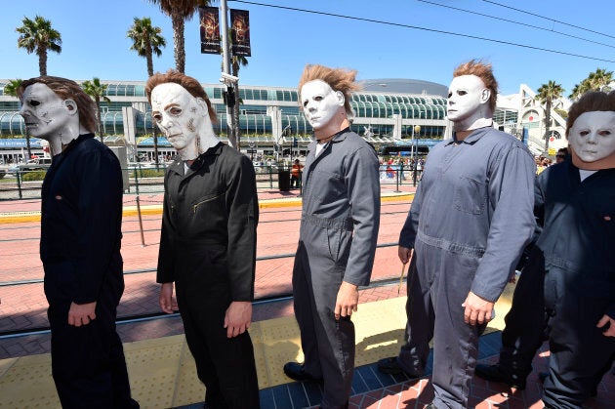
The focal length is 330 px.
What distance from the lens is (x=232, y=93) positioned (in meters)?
10.3

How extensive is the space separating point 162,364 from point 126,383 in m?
0.72

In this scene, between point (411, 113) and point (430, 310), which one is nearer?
point (430, 310)

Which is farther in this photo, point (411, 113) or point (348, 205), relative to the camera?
point (411, 113)

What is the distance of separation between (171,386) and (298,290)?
137cm

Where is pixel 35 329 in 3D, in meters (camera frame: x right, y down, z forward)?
(-2.90, 1.33, 3.46)

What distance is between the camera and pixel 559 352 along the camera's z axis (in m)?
1.97

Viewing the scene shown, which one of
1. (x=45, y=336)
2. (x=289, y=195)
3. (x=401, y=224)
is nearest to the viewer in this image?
(x=45, y=336)

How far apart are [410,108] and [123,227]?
247 feet

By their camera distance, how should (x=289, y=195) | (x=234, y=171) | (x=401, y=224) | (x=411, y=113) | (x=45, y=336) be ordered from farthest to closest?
(x=411, y=113) > (x=289, y=195) > (x=401, y=224) > (x=45, y=336) > (x=234, y=171)

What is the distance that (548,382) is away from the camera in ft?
6.72

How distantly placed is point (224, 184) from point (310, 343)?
147 centimetres

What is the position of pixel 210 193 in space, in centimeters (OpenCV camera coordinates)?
(-53, -6, 178)

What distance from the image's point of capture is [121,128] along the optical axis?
185ft

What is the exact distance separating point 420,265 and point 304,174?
39.6 inches

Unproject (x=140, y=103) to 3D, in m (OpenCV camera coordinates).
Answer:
(-29.98, -18.00, 58.22)

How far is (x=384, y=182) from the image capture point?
20047 mm

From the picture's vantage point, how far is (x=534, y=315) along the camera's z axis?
2.37m

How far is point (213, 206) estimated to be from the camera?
178cm

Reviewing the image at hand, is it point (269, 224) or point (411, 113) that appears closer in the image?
point (269, 224)

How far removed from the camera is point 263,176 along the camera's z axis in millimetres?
20875

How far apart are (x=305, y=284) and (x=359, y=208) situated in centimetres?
75

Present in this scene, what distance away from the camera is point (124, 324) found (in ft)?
11.8
